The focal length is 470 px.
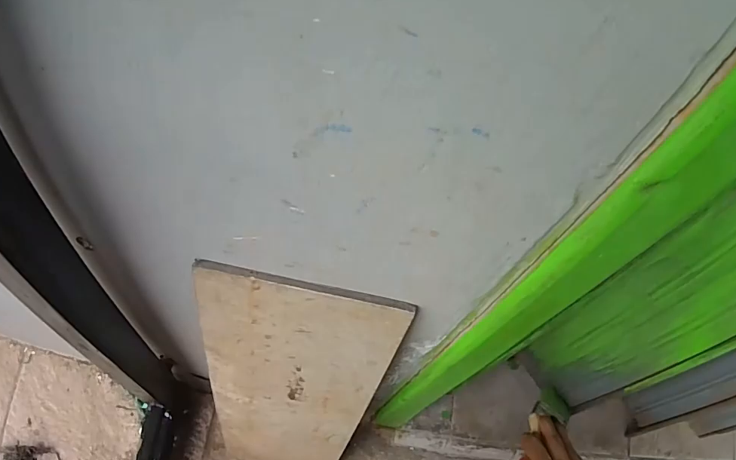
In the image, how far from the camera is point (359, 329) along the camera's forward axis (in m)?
0.27

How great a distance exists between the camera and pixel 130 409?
490 mm

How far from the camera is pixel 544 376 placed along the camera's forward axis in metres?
0.52

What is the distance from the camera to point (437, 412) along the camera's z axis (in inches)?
21.31

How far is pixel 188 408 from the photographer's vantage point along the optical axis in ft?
1.65

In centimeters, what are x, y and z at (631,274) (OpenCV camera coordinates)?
(23.3, 3.2, 36.4)

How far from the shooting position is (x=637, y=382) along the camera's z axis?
1.312 ft

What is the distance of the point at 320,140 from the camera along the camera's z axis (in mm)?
160

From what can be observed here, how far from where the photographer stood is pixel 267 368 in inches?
12.28

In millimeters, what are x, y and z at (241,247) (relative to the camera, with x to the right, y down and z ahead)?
(-64, 8, 230)

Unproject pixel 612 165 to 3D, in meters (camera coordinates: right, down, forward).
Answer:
(0.084, -0.025, 0.144)

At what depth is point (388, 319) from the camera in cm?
26.1
